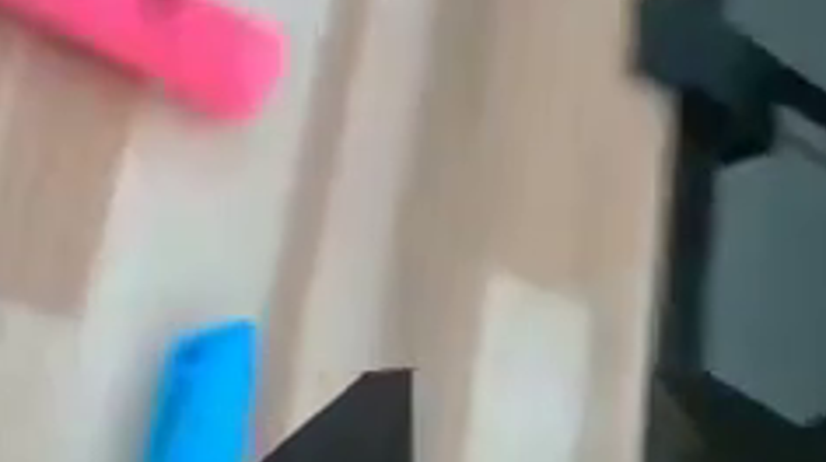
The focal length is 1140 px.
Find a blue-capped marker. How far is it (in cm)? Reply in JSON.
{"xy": [201, 425], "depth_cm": 19.7}
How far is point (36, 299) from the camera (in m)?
0.190
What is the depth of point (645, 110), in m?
0.296
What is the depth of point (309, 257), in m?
0.224
